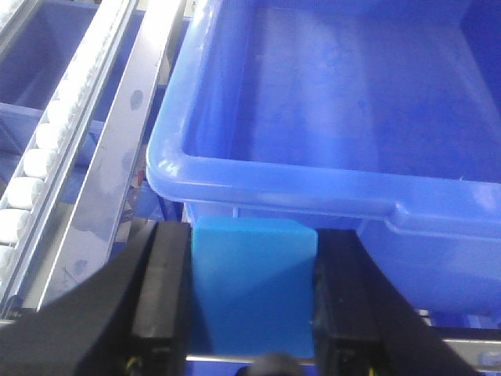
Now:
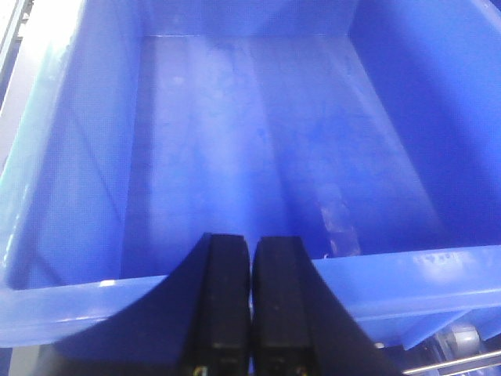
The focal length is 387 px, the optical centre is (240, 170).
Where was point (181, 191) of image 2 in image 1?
[280, 145]
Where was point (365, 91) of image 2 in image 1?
[473, 80]
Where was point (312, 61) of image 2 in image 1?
[419, 45]
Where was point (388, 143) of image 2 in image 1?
[493, 132]
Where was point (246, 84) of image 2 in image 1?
[350, 59]
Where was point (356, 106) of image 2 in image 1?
[462, 93]
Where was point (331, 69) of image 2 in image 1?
[439, 55]
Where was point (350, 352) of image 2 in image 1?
on the gripper
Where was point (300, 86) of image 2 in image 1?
[404, 67]
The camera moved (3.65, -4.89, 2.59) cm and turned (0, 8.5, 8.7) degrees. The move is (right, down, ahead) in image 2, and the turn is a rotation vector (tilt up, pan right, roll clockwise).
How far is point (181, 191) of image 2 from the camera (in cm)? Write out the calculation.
In image 1: (280, 145)
Lens distortion: small
Without the rotation = (280, 145) rotated by (0, -8.5, -8.7) degrees = (218, 144)
Shift in y = 144 - 191 = -47 px
Pixels from centre = 144 - 170 = -26 px
Depth = (focal length * move down - pixels from centre * move ahead) / shift = (387 * (-4.89) - (-26) * 2.59) / (-47) = (-1892.43 - (-67.34)) / (-47) = -1825.09 / (-47) = 38.8 cm
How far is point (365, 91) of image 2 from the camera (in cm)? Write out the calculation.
In image 1: (473, 80)
Lens distortion: small
Without the rotation = (473, 80) rotated by (0, -8.5, -8.7) degrees = (386, 59)
Shift in y = 59 - 91 = -32 px
Pixels from centre = 59 - 170 = -111 px
Depth = (focal length * move down - pixels from centre * move ahead) / shift = (387 * (-4.89) - (-111) * 2.59) / (-32) = (-1892.43 - (-287.49)) / (-32) = -1604.94 / (-32) = 50.2 cm
